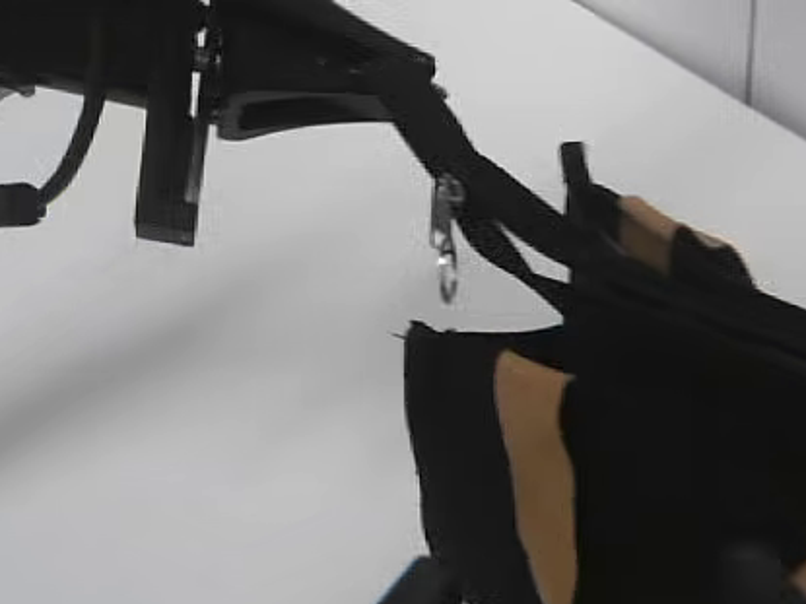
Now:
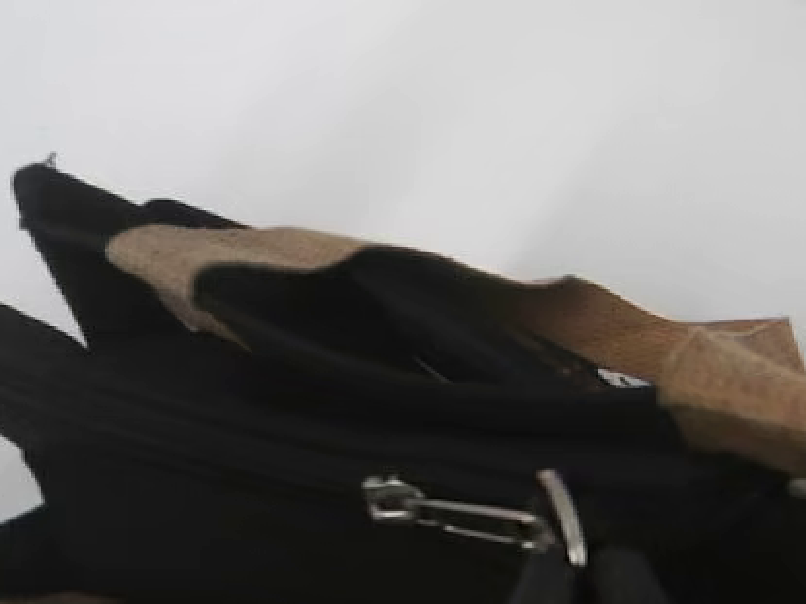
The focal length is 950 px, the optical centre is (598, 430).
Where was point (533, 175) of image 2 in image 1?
hidden
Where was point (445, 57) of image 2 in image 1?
[679, 175]
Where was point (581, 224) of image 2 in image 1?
hidden
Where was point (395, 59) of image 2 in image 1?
[642, 165]
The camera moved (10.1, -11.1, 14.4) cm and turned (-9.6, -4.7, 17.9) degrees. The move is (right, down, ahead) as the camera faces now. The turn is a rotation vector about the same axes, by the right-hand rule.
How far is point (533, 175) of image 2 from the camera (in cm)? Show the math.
Match in image 1: hidden, so can't triangulate
Depth ≈ 39.7 cm
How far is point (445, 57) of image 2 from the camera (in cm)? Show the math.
Match in image 1: (679, 175)
Lens distortion: small
Without the rotation = (679, 175) rotated by (9.6, 4.7, -17.9) degrees = (650, -32)
Disparity in x = 650 - 445 = 205 px
Pixels from centre = 650 - 598 = 52 px
Depth = (focal length · move right - pixels from centre · move ahead) / disparity = (950 · 10.1 - 52 · 14.4) / 205 = (9595 - 748.8) / 205 = 8846.2 / 205 = 43.2 cm
